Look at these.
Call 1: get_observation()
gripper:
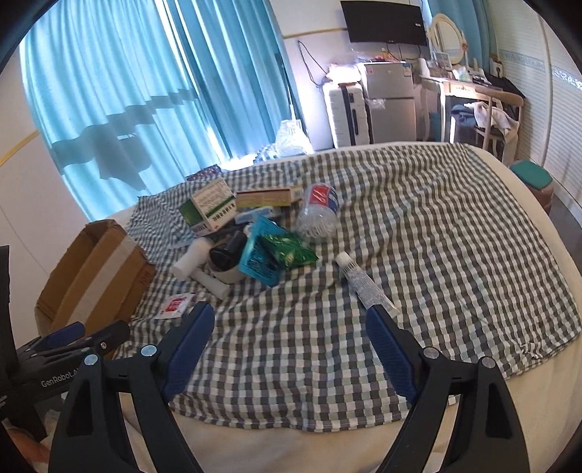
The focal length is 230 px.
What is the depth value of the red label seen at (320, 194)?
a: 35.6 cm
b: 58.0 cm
a: 35.6 cm
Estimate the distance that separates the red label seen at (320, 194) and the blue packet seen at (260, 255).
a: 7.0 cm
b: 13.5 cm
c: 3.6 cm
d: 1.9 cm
b: 13.5 cm
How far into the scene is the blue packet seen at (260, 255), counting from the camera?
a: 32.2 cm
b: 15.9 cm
a: 32.2 cm
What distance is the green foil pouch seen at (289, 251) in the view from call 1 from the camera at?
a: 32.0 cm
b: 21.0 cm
a: 32.0 cm
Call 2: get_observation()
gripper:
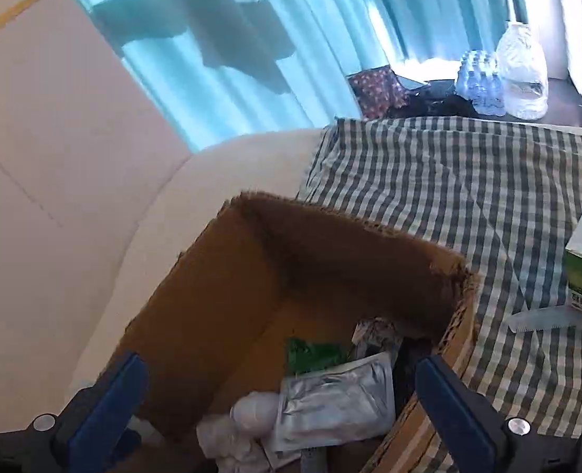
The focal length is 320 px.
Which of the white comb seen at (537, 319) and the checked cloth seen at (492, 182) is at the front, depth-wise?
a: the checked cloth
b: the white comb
b: the white comb
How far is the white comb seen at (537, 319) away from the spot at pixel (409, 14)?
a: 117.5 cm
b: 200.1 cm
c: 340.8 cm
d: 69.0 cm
b: 200.1 cm
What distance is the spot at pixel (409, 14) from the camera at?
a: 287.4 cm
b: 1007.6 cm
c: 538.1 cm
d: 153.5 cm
d: 153.5 cm
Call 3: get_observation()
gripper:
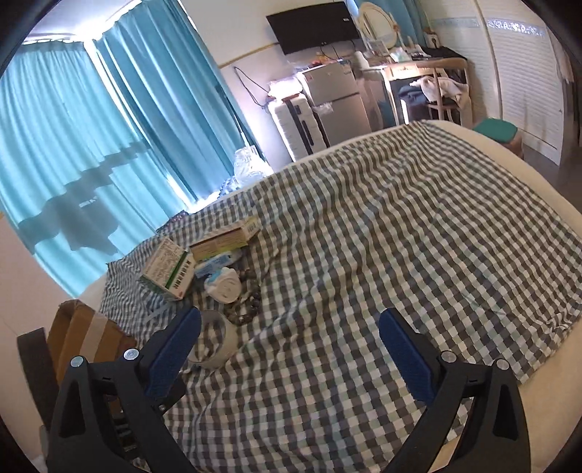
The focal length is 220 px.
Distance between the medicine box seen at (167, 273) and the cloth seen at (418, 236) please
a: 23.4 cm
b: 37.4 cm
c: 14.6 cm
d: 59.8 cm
b: 37.4 cm
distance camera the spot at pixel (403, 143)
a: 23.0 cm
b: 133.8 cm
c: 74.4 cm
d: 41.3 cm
d: 41.3 cm
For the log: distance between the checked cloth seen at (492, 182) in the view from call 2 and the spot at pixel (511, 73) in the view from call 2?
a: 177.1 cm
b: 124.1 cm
b: 124.1 cm
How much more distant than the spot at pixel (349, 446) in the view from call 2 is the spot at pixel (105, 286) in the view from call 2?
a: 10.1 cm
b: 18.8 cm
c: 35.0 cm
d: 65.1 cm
c: 35.0 cm
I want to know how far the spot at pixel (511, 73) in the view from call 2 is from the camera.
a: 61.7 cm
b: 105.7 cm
b: 105.7 cm
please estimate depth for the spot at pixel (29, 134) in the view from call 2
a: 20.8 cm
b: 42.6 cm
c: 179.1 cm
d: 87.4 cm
b: 42.6 cm
